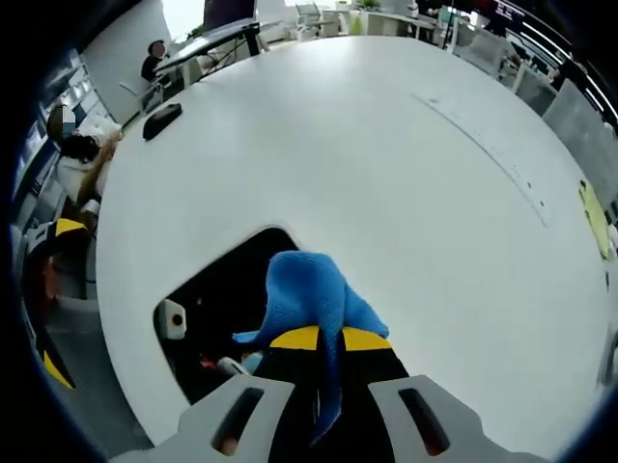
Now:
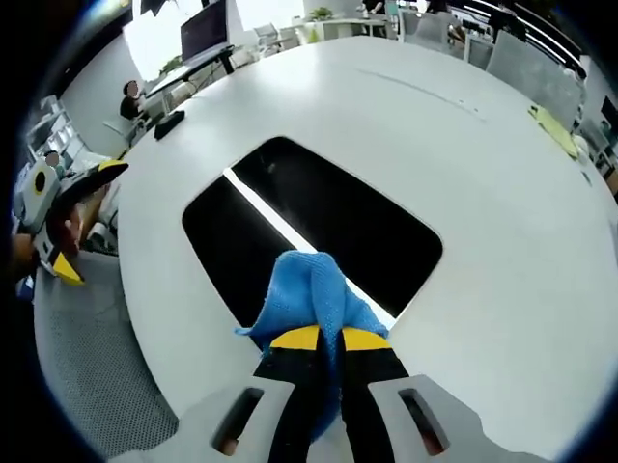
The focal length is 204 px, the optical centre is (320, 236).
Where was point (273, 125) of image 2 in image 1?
[277, 186]
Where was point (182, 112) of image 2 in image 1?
[179, 106]
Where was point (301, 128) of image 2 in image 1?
[318, 211]
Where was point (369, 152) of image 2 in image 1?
[406, 298]
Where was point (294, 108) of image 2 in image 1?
[314, 153]
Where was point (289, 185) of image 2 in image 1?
hidden
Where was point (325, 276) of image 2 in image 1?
moved
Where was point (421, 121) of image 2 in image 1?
[486, 228]
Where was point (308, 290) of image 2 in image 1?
moved
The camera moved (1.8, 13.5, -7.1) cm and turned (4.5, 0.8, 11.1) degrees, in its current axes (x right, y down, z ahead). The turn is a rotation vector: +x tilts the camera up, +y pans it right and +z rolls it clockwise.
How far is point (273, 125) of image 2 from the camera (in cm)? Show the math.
In image 1: (277, 186)
Lens distortion: too large to triangulate
Depth ≈ 25.5 cm
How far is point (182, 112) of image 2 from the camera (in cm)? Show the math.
In image 1: (179, 106)
Lens distortion: too large to triangulate
Depth ≈ 35.4 cm
